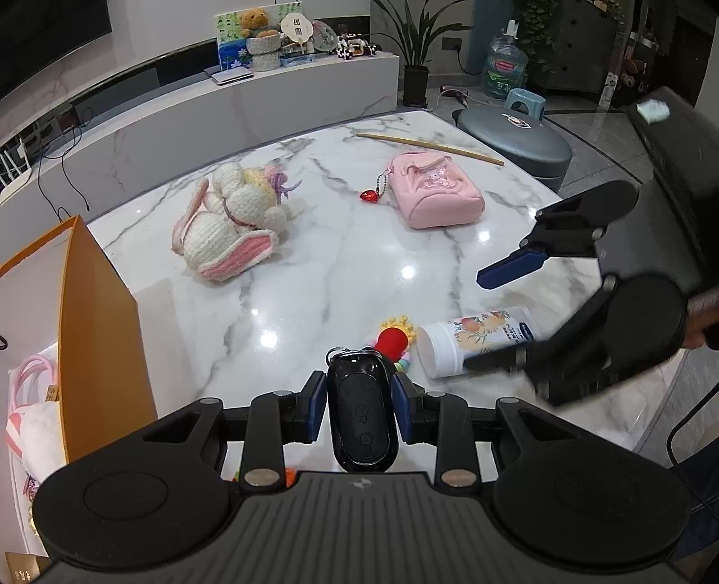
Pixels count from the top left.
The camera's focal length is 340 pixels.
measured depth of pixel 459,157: 0.438 meters.
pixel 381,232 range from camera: 0.335 meters.
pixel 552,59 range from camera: 1.577 meters.
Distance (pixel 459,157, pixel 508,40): 1.909 meters.
